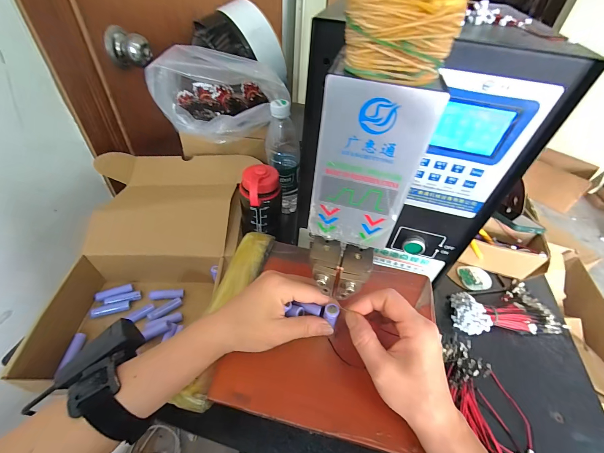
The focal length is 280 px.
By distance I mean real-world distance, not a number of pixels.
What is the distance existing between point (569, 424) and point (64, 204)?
2.999 feet

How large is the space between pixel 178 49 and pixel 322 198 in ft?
1.407

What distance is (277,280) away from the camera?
26.1cm

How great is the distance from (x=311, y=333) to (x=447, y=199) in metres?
0.220

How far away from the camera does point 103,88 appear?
21.40 inches

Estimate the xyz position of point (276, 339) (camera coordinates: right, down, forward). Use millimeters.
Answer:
(-24, 106, 261)

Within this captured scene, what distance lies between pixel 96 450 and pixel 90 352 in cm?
8.1

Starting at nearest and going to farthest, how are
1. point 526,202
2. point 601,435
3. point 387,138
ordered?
point 387,138
point 601,435
point 526,202

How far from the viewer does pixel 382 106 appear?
6.32 inches

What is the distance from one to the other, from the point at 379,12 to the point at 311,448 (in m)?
0.415

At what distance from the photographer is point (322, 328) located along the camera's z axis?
10.78 inches

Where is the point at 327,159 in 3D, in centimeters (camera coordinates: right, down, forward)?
(1.8, -4.7, 19.3)

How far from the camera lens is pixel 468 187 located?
0.311 m

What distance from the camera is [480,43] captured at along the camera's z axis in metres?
0.228

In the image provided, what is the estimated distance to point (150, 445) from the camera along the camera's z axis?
925 millimetres

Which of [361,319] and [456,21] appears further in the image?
[361,319]

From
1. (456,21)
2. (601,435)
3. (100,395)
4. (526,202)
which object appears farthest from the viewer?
(526,202)

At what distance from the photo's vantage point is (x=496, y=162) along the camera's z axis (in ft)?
0.935

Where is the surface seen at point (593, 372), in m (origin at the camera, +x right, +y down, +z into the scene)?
(0.848, 0.425, 0.810)

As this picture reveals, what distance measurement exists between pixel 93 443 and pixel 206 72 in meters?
0.507

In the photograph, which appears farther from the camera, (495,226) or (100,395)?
(495,226)

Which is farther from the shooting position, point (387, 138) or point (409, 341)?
point (409, 341)

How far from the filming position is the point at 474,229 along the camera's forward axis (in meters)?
0.344
